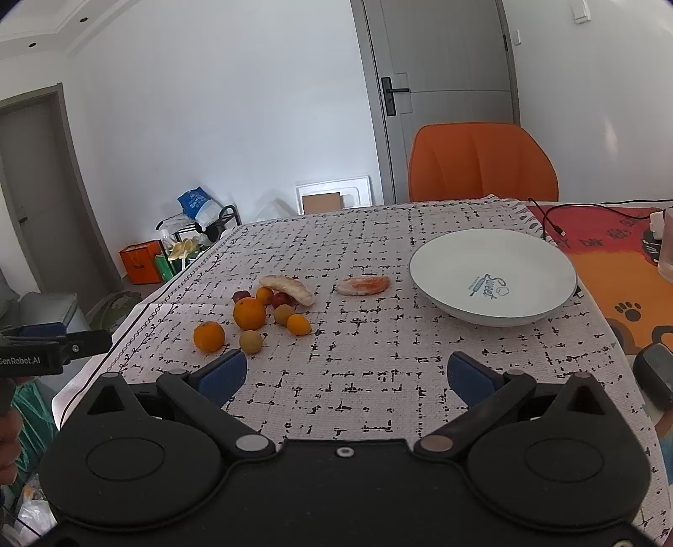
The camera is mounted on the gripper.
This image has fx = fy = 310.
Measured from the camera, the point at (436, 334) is 314 mm away.
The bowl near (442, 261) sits 402 mm from the camera.
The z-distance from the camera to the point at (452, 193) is 841 mm.
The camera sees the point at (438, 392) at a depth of 249 mm.
